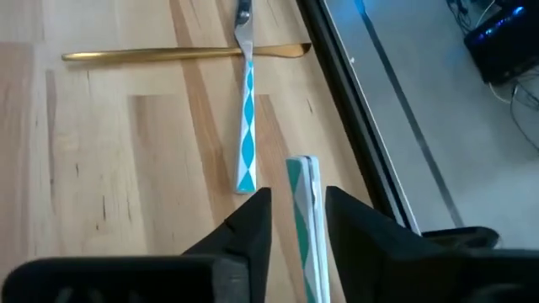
Would the jaws have to travel up or down in the wrist-cam image to be aimed directly at the gold utensil at (186, 53)? Reply in plain English.
Pointing the TCP at the gold utensil at (186, 53) means moving it in the image up.
How far do I shift left or right to line up with the teal-and-white patterned utensil at (304, 209)? Reply in plain English.
Measured sideways from the fingers, the position of the teal-and-white patterned utensil at (304, 209) is 0.1 centimeters right.
Would moving the gripper 6.1 centimeters in its pointing direction leave it still before the gold utensil at (186, 53)?
Yes.
Check whether the teal-patterned fork at (245, 126) lies right of the TCP.
No.
Robot self-check: advance 30 centimeters in gripper direction; still short of the teal-patterned fork at (245, 126)?
No.
What is the lateral distance, with direction, from the gripper tips to the gold utensil at (186, 53)? Reply in plain English.
Relative to the jaws, the side-to-side position of the gold utensil at (186, 53) is 8.5 centimeters left.
